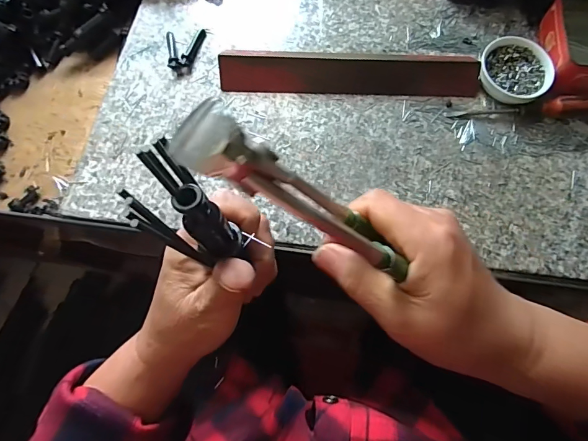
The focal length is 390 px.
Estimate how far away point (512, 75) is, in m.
0.39
